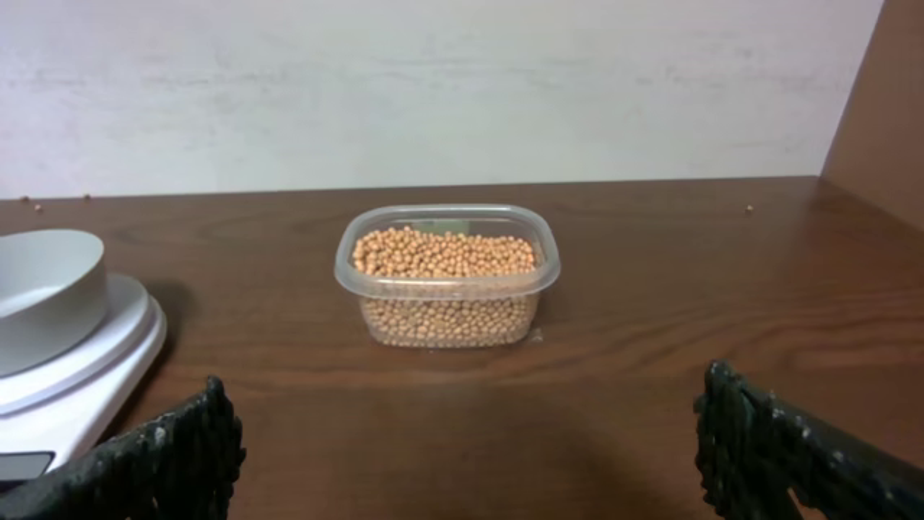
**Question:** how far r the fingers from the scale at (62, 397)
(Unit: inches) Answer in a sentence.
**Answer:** That's about 12.3 inches.

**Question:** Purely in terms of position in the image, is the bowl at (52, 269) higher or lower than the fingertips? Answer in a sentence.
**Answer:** The bowl at (52, 269) is higher in the image.

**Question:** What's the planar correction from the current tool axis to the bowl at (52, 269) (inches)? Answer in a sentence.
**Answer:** To center the bowl at (52, 269) on the tool axis, the gripper moves 11.8 inches to the left and 3.1 inches down.

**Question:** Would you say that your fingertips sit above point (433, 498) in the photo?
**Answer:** Yes.

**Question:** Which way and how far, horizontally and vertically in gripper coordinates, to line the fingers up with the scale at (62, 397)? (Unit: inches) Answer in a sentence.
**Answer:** Aligning the claw with the scale at (62, 397) in the gripper's frame takes 9.6 inches to the left and 4.9 inches down.

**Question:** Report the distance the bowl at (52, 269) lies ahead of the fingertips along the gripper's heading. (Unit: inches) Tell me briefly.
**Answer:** About 9.2 inches.

